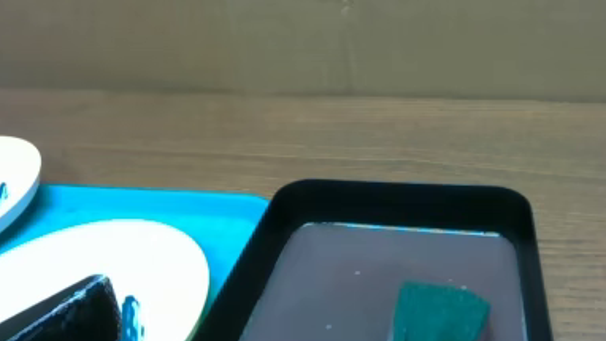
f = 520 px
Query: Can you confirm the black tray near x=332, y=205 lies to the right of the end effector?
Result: No
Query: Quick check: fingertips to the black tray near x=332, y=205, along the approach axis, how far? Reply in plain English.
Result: I'd say 263 mm.
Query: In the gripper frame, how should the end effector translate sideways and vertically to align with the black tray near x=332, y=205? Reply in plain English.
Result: The gripper should go 25 mm left and 158 mm down.
